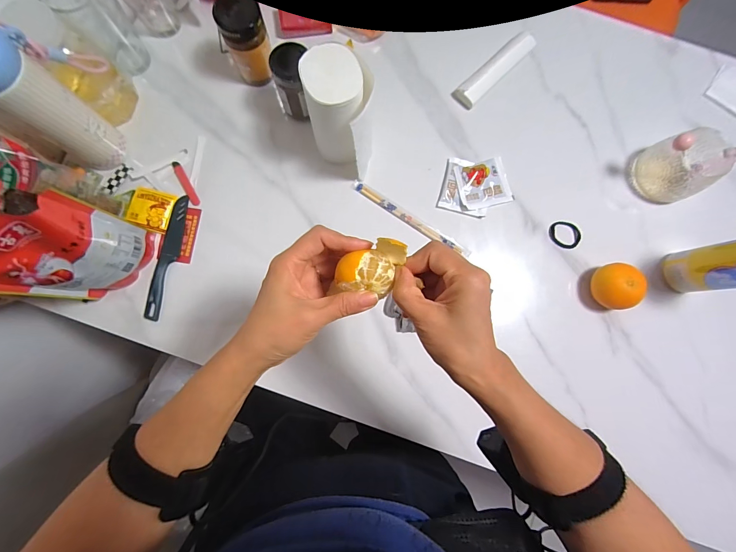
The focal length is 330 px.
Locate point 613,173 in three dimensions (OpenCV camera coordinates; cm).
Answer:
(41.4, -17.4, 56.4)

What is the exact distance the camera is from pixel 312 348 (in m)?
0.510

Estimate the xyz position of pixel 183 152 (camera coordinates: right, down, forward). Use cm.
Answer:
(-30.1, -20.1, 54.4)

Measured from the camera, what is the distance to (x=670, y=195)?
52.9cm

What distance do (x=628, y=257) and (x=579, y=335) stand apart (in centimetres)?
15.8

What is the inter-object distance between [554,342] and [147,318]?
63.2cm

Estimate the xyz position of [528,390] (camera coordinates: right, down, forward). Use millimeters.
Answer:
(126, 90, 263)

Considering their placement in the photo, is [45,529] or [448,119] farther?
[448,119]

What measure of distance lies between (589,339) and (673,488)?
27.5 cm

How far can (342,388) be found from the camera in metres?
0.509

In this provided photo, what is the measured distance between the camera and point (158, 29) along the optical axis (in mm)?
562

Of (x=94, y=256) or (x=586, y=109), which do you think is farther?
(x=586, y=109)

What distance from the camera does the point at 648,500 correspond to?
0.806 feet

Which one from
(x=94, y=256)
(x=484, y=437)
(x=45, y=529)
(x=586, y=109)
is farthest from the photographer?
(x=586, y=109)

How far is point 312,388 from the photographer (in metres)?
0.508

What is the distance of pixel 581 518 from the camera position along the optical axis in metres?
0.243

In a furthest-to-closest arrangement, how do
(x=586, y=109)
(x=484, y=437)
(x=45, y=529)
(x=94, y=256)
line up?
(x=586, y=109)
(x=94, y=256)
(x=484, y=437)
(x=45, y=529)

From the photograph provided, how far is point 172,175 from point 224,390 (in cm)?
43.9

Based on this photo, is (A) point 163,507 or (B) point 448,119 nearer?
(A) point 163,507

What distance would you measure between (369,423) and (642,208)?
1.824 feet

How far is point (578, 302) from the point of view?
53.5 cm

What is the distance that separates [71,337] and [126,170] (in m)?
0.375

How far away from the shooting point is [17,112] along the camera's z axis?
15.29 inches
